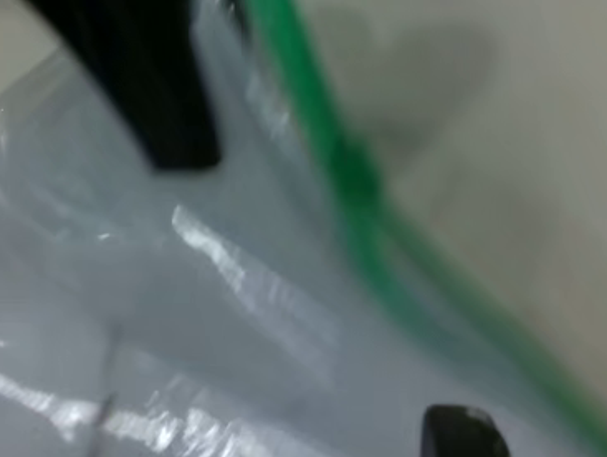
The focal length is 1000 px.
(1) What is the distance between the camera and the point at 359,73?
Solution: Somewhere near 0.337 m.
(2) How far does the camera sit from the point at 270,242?
Solution: It's roughly 0.320 m from the lens.
(3) What depth would a depth sensor at the camera report for the point at 546,418?
Solution: Close to 0.290 m.
